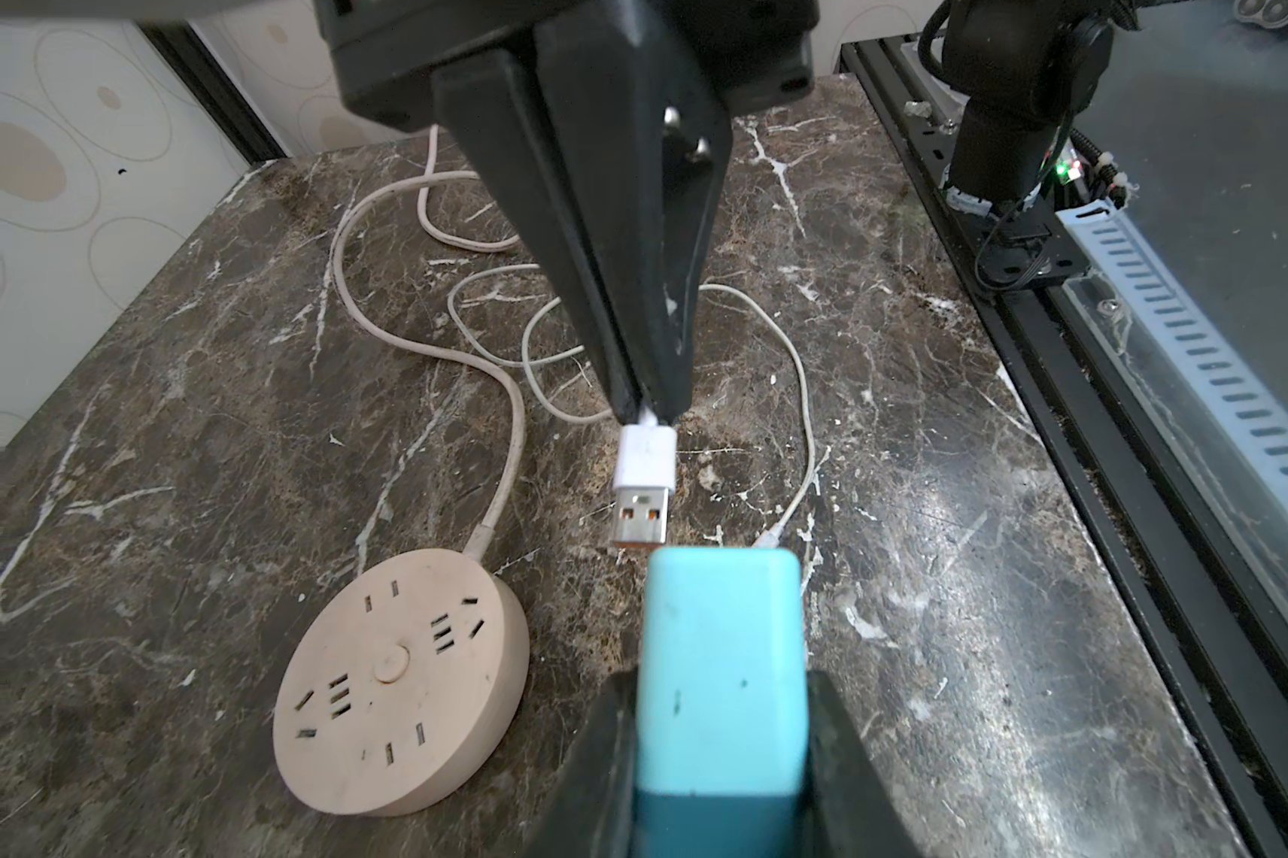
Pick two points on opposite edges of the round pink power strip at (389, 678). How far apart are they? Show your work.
Actual span: about 10.4 cm
Edges: (319, 613), (481, 765)
Span in the image = sqrt((481 - 319)^2 + (765 - 613)^2) = 222 px
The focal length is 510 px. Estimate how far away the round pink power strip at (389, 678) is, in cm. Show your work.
Depth = focal length * actual span / span in the image = 510 * 10.4 / 222 = 23.9 cm
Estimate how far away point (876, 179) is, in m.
0.441
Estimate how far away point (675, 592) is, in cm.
8.1
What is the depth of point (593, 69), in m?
0.092
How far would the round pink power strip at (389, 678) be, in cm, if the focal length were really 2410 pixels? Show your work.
Depth = focal length * actual span / span in the image = 2410 * 10.4 / 222 = 112.9 cm
